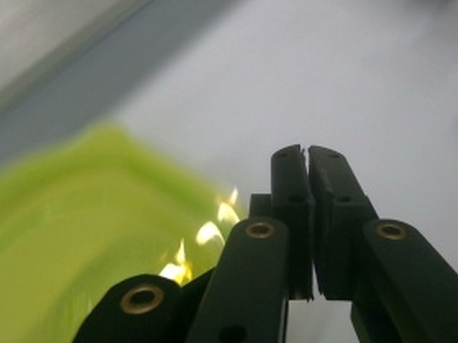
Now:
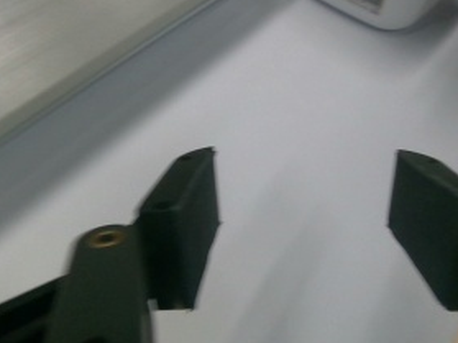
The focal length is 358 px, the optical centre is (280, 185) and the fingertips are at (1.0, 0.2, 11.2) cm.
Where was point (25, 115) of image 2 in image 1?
[39, 73]
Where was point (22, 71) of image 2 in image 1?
[32, 27]
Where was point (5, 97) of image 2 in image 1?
[18, 55]
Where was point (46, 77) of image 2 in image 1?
[57, 33]
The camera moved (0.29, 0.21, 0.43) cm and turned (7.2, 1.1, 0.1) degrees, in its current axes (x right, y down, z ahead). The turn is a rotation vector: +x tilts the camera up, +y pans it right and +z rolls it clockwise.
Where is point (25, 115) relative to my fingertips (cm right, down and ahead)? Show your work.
Same point in image 1: (39, 73)
Lens distortion: small
Without the rotation = (39, 73) rotated by (-7.2, -1.1, -0.1) degrees = (36, 120)
Parallax in x = 36 − 25 = 11 px
Pixels from centre = 36 − 280 = -244 px
Depth = (focal length × move right − pixels from centre × move ahead) ÷ parallax = (358 × 0.29 − (-244) × 0.43) ÷ 11 = (103.82 − (-104.92)) ÷ 11 = 208.74 ÷ 11 = 19.0 cm
Right of the camera ≈ -13.7 cm
Down from the camera ≈ -3.8 cm
From the fingertips = (right, down, depth) − fingertips = (-13.7, -3.8, 19.0) − (1.0, 0.2, 11.2) = (-14.7, -4.0, 7.8) cm
Between the fingers? no
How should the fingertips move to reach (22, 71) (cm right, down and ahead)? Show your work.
Same point in image 1: (32, 27)
Lens distortion: small
Without the rotation = (32, 27) rotated by (-7.2, -1.1, -0.1) degrees = (33, 77)
Parallax in x = 33 − 22 = 11 px
Pixels from centre = 33 − 280 = -247 px
Depth = (focal length × move right − pixels from centre × move ahead) ÷ parallax = (358 × 0.29 − (-247) × 0.43) ÷ 11 = (103.82 − (-106.21)) ÷ 11 = 210.03 ÷ 11 = 19.1 cm
Right of the camera ≈ -14.0 cm
Down from the camera ≈ -6.2 cm
From the fingertips = (right, down, depth) − fingertips = (-14.0, -6.2, 19.1) − (1.0, 0.2, 11.2) = (-15.0, -6.4, 7.9) cm
Between the fingers? no
